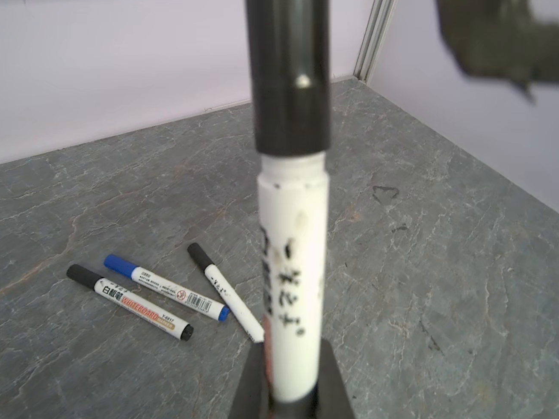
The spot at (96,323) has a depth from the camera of 10.8 inches.
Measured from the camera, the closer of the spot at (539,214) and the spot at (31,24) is the spot at (31,24).
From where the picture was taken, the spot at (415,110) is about 25.5 inches away.
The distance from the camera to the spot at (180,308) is 11.4 inches.
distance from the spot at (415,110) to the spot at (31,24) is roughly 26.8 inches
